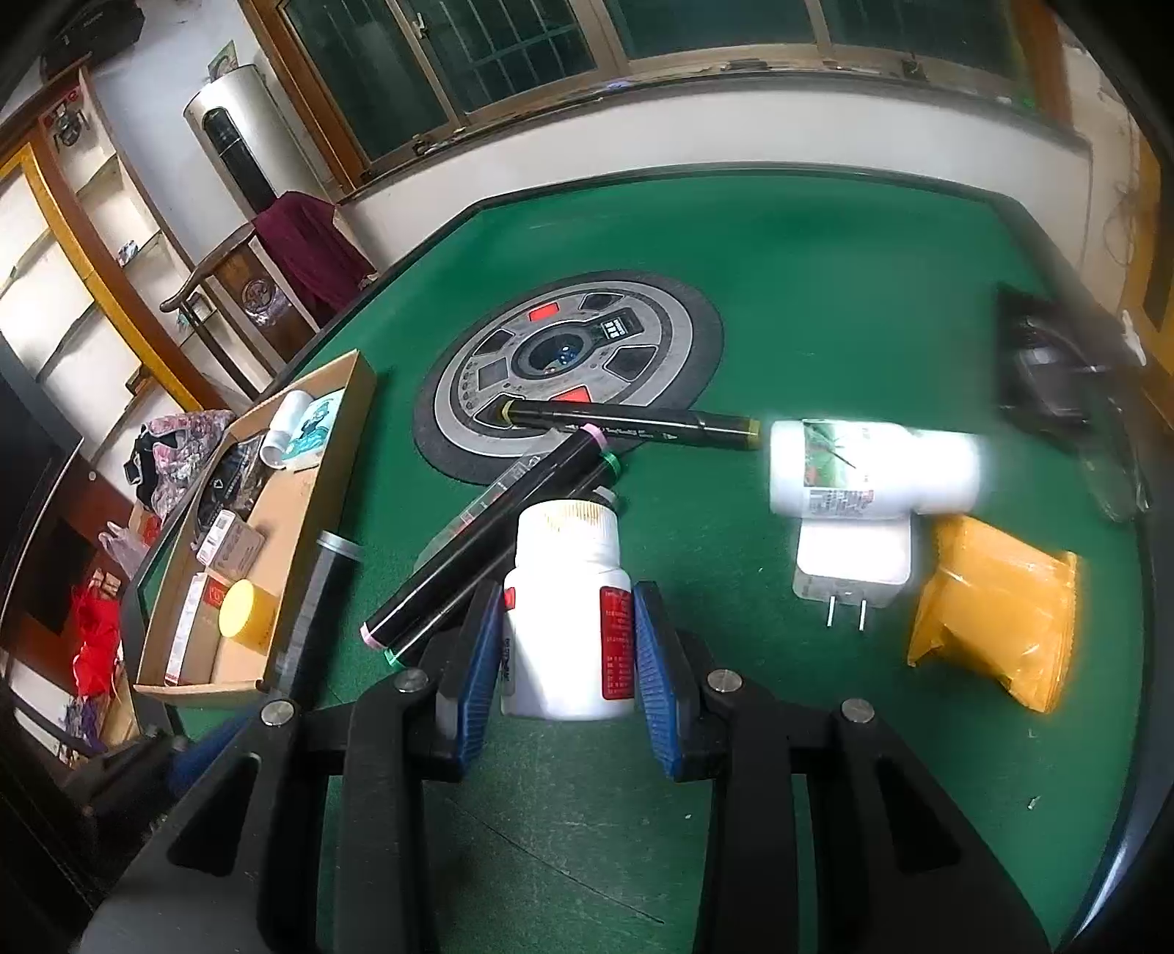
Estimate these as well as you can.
Quick one: the round grey dial or the white charger plug, which is farther out from the camera? -> It would be the round grey dial.
In this picture, how far from the camera is the white pill bottle? -> About 11 cm.
how wide is the white pill bottle, more than 1.4 cm? -> yes
How far is the round grey dial near [566, 353] to the white pill bottle near [566, 588]? -> Just about 23 cm.
